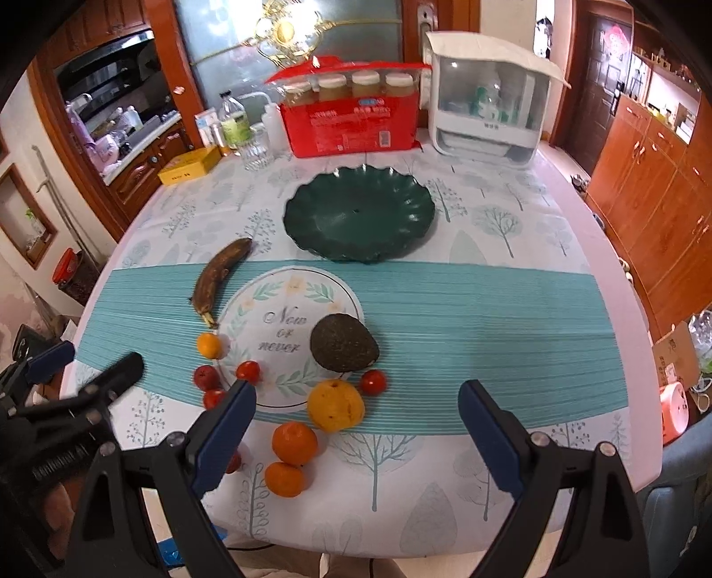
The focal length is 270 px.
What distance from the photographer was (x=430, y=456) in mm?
239

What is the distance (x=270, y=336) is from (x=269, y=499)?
7.71 inches

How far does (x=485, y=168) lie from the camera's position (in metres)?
0.493

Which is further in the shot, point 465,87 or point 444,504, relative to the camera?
point 465,87

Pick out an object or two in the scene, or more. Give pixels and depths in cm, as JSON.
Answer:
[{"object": "green plate", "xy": [401, 209], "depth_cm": 41.5}, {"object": "tablecloth", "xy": [512, 320], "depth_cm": 30.8}, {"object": "dark avocado", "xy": [344, 343], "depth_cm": 26.6}, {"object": "browned banana", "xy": [220, 274], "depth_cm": 36.1}, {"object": "yellow citrus", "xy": [336, 406], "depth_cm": 22.9}]

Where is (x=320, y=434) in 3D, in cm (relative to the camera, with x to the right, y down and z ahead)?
(-3.9, 13.4, 26.0)

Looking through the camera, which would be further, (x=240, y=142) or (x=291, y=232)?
(x=240, y=142)

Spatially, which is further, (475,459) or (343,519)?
(475,459)

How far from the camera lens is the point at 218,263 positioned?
0.359 m

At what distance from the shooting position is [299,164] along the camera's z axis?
542 mm

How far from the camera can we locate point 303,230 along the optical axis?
0.393 meters

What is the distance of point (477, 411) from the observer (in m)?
0.094

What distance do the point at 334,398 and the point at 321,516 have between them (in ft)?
0.437

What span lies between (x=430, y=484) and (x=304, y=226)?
38.5cm

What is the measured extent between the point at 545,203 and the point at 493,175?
127 millimetres

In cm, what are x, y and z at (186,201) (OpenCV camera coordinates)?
(-41.3, -25.2, 52.7)

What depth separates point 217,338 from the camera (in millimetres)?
310

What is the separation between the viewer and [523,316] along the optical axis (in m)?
0.310
